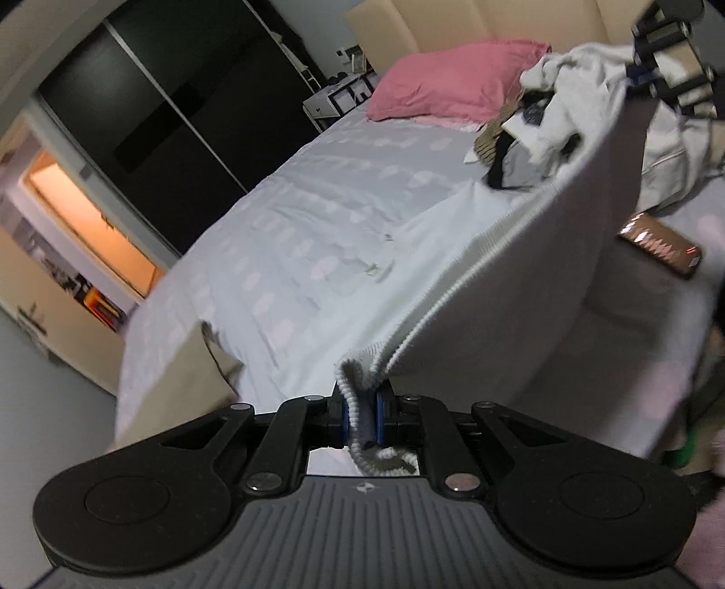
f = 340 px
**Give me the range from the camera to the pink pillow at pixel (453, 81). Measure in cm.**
84.6 centimeters

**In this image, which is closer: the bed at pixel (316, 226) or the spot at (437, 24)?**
the bed at pixel (316, 226)

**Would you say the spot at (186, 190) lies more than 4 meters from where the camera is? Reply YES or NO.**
NO

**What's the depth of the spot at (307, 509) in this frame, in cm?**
5.3 centimeters

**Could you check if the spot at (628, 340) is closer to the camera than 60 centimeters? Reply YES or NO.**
YES

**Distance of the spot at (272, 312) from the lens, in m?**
0.752 meters

